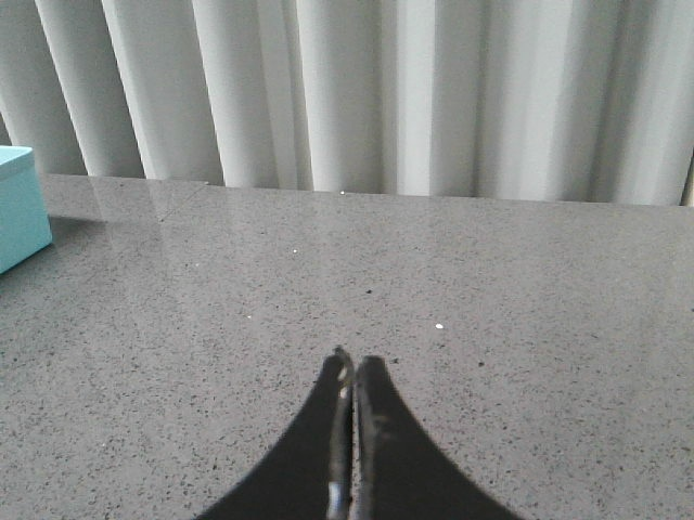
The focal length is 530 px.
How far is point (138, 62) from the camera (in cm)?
66.9
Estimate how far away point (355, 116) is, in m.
0.65
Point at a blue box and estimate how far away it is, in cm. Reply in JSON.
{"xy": [25, 230], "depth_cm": 53.7}
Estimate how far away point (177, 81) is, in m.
0.69
